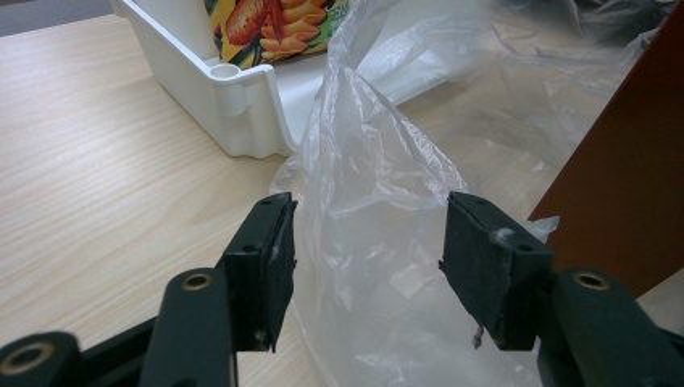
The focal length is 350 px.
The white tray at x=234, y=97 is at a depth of 20.2cm.
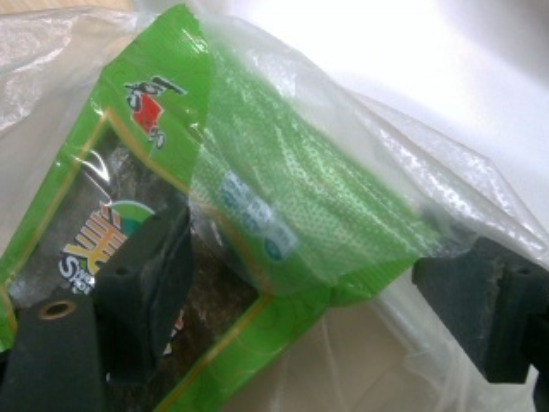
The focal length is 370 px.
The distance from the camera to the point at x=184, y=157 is 9.5cm.
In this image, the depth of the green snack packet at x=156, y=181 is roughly 10.0cm.
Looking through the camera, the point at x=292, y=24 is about 16.7cm away.
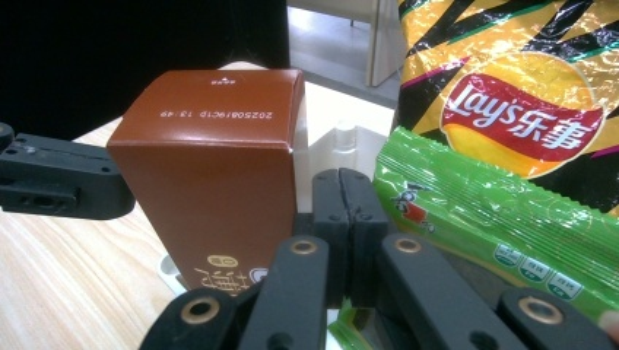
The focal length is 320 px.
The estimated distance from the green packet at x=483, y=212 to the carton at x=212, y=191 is 10.9cm.
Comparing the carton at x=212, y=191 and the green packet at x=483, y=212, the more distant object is the green packet.
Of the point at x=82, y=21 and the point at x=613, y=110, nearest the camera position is the point at x=613, y=110.
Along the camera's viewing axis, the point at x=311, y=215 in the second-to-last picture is 8.4cm out.
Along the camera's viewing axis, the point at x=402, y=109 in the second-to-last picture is 14.8cm out.
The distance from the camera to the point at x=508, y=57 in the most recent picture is 13.9cm.
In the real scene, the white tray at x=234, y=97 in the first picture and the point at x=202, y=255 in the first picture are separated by 9.5cm, point to point.
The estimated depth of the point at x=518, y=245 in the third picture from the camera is 12.3cm.
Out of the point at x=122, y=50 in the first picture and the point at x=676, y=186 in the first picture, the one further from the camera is the point at x=122, y=50 in the first picture.
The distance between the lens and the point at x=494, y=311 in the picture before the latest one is 7.0cm.
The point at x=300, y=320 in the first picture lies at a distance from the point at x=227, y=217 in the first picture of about 8.6cm.
